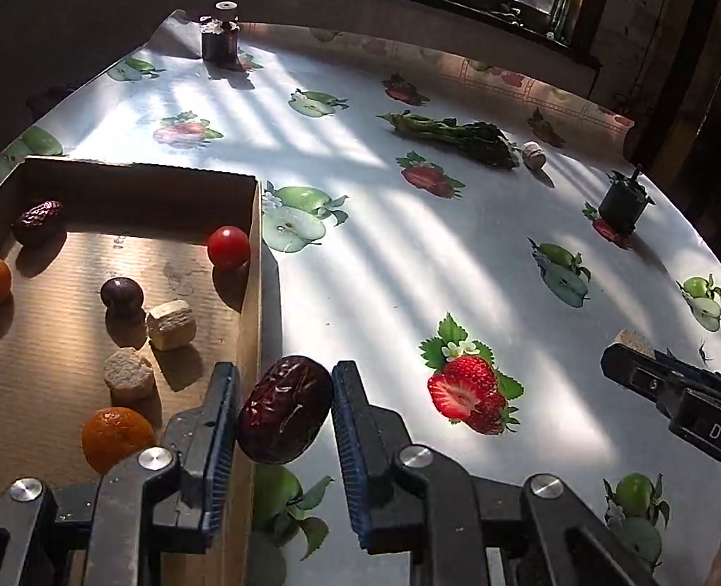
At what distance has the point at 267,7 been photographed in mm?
1075

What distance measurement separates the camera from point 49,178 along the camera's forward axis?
10.71 inches

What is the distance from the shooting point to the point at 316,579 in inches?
6.87

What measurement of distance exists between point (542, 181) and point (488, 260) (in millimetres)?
240

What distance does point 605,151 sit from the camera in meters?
0.703

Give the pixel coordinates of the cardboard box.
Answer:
(248, 281)

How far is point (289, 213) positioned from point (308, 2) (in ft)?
3.514

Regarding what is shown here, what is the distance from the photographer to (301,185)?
0.387 metres

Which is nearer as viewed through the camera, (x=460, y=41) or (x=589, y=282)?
(x=589, y=282)

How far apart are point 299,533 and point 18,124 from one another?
183.6 centimetres

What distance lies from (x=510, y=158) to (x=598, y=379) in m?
0.332

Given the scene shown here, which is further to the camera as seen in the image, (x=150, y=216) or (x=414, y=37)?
(x=414, y=37)

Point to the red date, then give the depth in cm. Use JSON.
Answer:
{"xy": [284, 418], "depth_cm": 10.6}

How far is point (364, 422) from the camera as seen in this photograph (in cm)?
9.5

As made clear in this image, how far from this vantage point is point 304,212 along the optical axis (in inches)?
14.11

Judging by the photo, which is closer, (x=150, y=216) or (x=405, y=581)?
(x=405, y=581)

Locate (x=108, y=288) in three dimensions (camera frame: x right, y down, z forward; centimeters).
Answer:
(-14.6, -0.1, 22.4)

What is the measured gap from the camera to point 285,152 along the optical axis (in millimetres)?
421

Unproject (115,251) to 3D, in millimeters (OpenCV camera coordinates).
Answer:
(-170, -27, 269)
